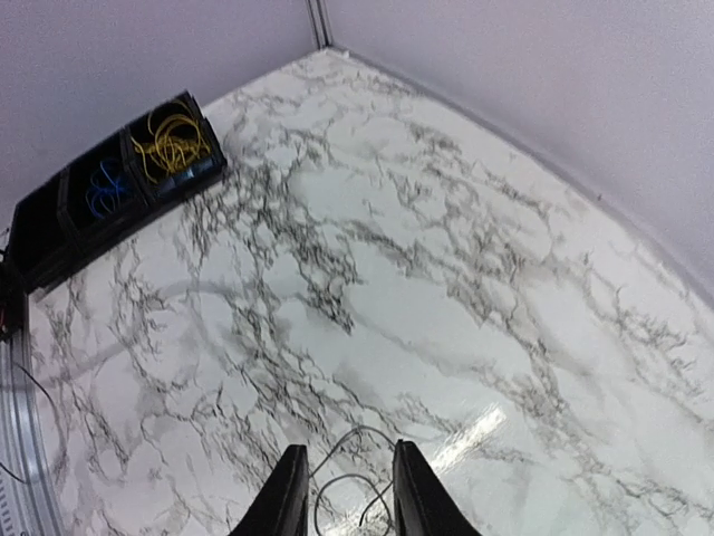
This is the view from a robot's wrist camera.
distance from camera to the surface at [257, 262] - 16.5 in
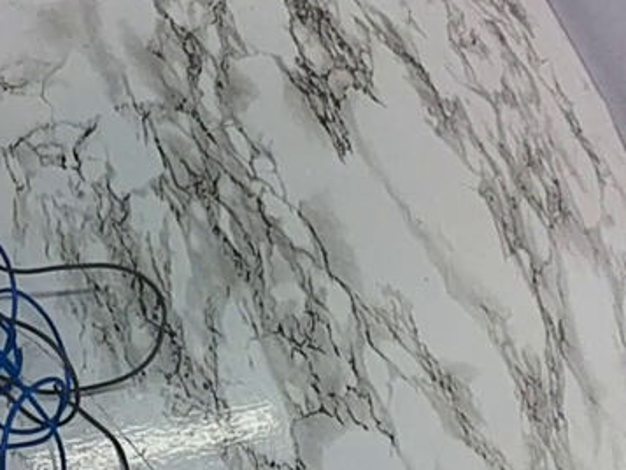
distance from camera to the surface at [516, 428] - 12.5 in
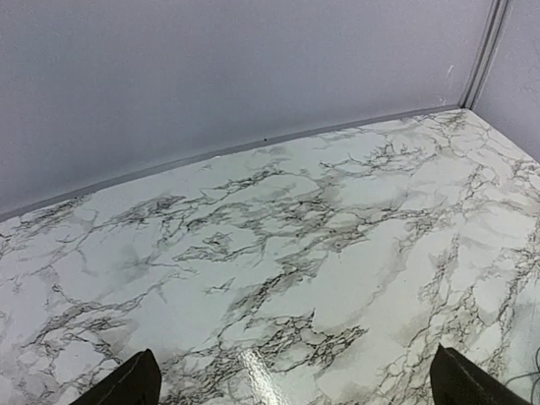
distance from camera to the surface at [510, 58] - 22.2 in
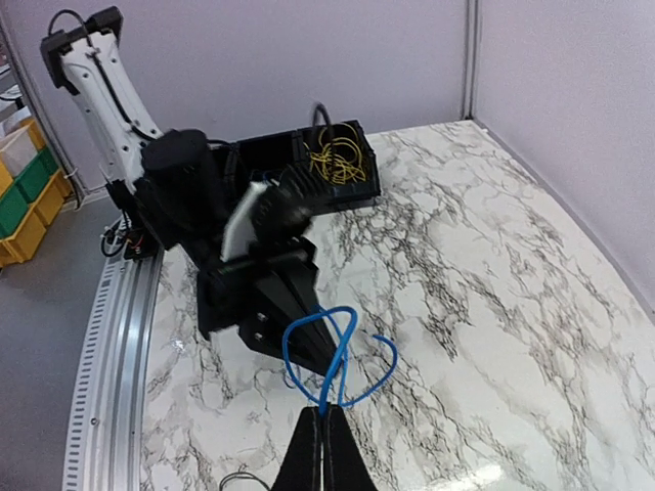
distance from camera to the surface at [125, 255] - 22.4 in
